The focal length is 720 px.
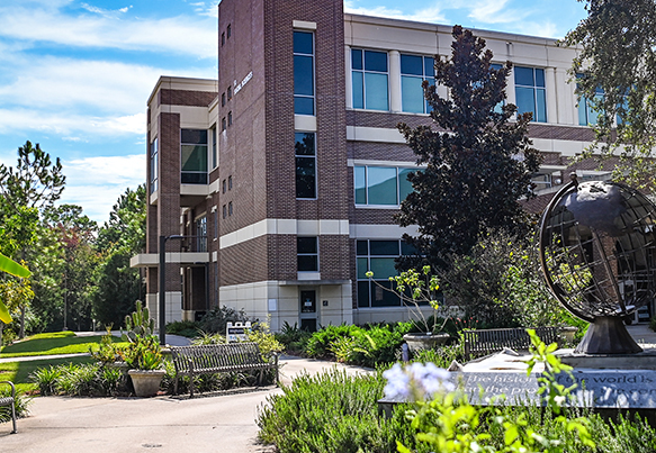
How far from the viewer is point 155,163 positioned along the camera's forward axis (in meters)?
45.7

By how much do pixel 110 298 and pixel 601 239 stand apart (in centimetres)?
5032

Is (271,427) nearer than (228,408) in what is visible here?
Yes

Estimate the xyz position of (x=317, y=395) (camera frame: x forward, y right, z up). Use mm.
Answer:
(9155, -123, -2140)

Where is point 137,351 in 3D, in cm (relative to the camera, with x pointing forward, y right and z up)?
(1511, -391, -258)

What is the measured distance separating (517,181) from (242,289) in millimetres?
15005

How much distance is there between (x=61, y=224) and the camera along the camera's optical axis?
6538 cm

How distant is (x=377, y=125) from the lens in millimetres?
33079

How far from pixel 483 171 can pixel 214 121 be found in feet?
76.9

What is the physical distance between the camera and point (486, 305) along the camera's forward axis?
713 inches

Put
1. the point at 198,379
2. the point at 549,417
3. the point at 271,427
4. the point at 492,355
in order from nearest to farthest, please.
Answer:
the point at 549,417 → the point at 271,427 → the point at 492,355 → the point at 198,379

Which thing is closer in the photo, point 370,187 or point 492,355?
point 492,355

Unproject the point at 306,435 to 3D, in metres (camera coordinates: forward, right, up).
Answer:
(7.85, -0.23, -2.27)

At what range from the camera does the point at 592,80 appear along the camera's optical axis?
13.7 meters

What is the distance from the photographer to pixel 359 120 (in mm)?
32814

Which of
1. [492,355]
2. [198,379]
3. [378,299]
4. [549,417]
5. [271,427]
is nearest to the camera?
[549,417]

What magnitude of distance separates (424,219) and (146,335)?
1027 cm

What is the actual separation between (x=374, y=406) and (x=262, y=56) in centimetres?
2402

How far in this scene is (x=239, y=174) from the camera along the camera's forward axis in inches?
1343

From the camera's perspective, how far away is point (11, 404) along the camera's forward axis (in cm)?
1092

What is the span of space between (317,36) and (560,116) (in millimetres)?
13969

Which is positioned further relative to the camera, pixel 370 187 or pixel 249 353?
pixel 370 187

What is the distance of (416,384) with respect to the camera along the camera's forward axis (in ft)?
10.00
